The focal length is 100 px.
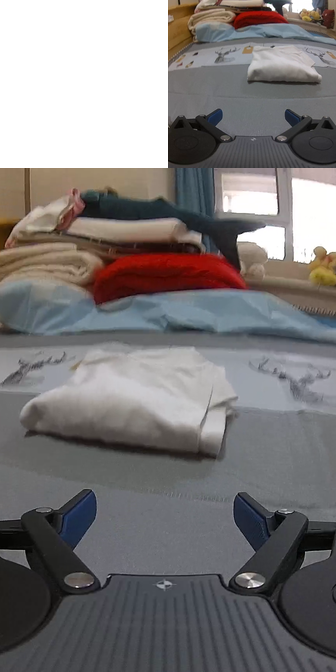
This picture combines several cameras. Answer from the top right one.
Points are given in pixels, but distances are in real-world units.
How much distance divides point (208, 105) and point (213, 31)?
33.18 inches

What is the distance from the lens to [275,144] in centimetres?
5.2

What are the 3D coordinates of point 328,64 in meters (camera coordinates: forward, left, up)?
(0.411, -0.436, 0.114)

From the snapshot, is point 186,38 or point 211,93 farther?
point 186,38

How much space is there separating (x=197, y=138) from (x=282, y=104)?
25.2 cm

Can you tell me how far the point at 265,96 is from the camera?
0.299 m

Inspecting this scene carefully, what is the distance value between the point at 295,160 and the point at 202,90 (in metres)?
0.377

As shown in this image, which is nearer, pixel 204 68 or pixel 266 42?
pixel 204 68

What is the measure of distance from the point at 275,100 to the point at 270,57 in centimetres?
20.3

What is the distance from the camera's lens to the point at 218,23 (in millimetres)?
803

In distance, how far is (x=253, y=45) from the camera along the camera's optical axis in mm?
649

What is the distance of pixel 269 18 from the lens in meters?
0.758

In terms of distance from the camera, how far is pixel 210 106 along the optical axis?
28.4cm

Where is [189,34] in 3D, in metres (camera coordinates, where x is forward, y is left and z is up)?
(0.945, 0.819, 0.652)

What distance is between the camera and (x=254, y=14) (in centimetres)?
75.1

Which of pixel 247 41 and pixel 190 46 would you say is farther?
pixel 190 46

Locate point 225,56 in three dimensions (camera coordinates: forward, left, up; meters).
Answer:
(0.557, 0.162, 0.170)

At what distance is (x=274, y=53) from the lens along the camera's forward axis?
419 mm

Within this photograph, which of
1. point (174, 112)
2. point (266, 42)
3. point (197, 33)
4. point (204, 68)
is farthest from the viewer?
point (197, 33)

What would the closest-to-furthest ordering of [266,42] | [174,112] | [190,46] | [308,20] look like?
[174,112] → [266,42] → [190,46] → [308,20]

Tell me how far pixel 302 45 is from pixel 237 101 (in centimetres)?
66.5

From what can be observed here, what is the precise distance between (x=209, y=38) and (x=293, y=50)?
2.764ft

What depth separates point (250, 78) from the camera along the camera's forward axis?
0.344m
